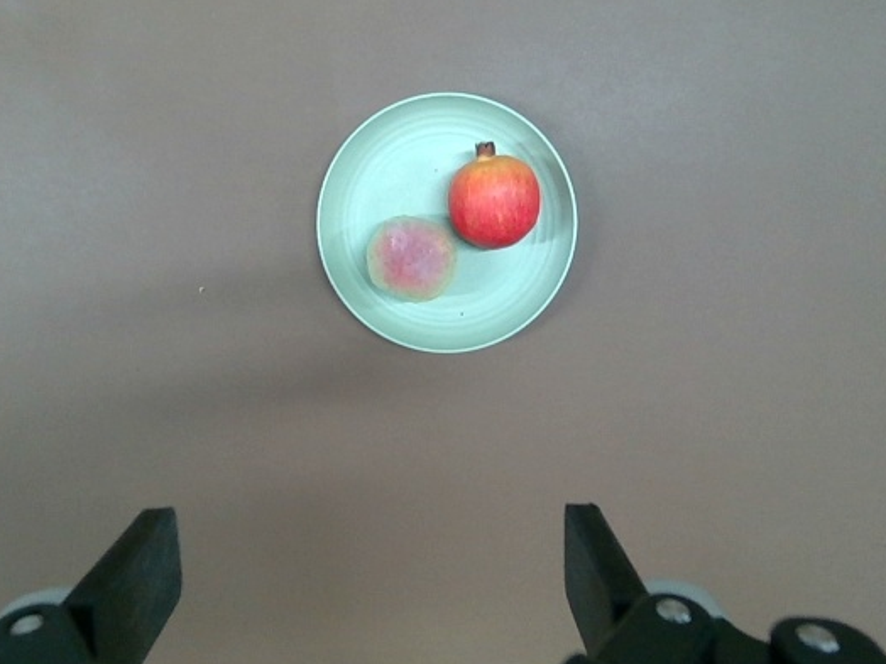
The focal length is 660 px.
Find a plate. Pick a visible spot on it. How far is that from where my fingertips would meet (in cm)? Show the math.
Where the fingertips would meet: at (372, 517), depth ≈ 16.4 cm
Plate: at (394, 168), depth ≈ 58.0 cm
Ahead = object depth − fingertip depth = 58.0 − 16.4 = 41.6 cm
Right of the fingertips ≈ -0.7 cm
Down from the fingertips ≈ -15.9 cm
Distance = √(ahead² + right² + down²) = √(41.6² + (-0.7)² + (-15.9)²) = 44.5 cm
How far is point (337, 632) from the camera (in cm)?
65.0
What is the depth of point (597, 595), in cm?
12.0
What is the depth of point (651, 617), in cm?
10.2
